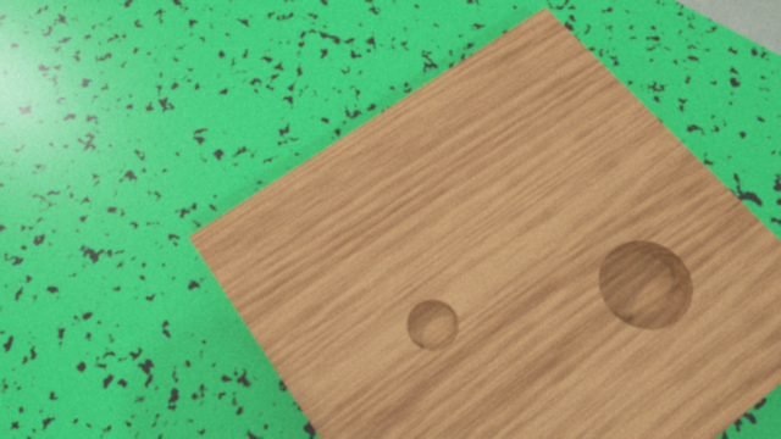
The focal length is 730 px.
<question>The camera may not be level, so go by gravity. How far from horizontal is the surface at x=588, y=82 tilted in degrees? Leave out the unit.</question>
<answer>0</answer>
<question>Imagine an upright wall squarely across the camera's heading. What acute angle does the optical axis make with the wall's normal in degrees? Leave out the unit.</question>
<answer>68</answer>
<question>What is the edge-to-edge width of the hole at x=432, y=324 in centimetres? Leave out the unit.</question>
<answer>2</answer>
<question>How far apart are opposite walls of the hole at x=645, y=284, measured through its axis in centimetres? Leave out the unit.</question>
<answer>4</answer>
